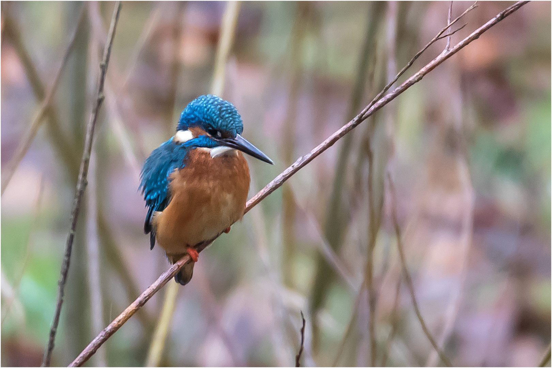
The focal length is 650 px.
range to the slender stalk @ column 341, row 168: 24.9 inches
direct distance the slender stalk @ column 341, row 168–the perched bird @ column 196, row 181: 8.6 inches
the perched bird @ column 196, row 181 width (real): 2.9 inches
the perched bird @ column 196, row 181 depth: 17.7 inches
